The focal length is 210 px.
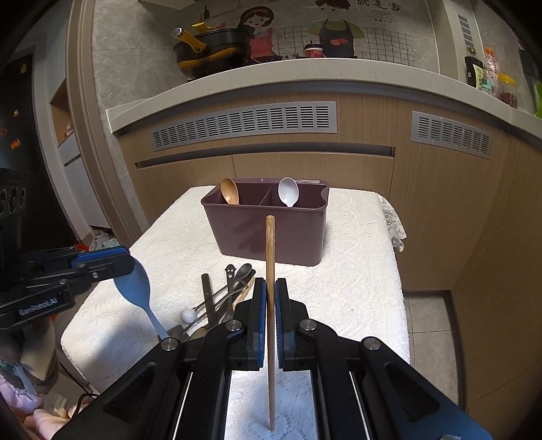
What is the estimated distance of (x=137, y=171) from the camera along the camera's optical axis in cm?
69.2

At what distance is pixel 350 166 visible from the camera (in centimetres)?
48.7

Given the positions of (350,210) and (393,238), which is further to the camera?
(393,238)

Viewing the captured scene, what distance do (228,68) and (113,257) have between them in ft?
2.526

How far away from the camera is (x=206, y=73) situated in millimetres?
594

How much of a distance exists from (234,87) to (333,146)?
0.945 ft

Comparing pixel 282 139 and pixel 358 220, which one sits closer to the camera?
pixel 358 220

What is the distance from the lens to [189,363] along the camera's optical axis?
0.062 m

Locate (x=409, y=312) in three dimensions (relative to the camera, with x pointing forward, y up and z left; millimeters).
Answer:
(694, -355, -597)

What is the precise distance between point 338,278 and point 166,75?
1.177 meters

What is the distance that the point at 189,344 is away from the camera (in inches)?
2.80

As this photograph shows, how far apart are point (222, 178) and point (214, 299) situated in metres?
0.424

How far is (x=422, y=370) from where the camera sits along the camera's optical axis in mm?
480

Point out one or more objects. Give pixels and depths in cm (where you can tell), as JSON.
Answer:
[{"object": "wooden chopstick", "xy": [270, 271]}, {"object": "white spoon", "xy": [288, 191], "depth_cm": 32.5}, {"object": "blue spatula", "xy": [136, 288], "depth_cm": 16.0}, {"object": "wooden spoon", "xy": [229, 191], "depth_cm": 35.1}, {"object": "maroon two-compartment utensil caddy", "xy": [299, 234], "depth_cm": 28.6}, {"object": "white towel-covered table", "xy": [356, 237], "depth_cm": 35.9}]

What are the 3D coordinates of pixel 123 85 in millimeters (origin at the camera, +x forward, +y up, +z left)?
(547, 607, 614)

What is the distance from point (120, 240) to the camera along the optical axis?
0.800 m

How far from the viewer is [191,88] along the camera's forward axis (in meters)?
0.436

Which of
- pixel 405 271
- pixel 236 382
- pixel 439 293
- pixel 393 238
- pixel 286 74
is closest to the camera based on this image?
pixel 236 382
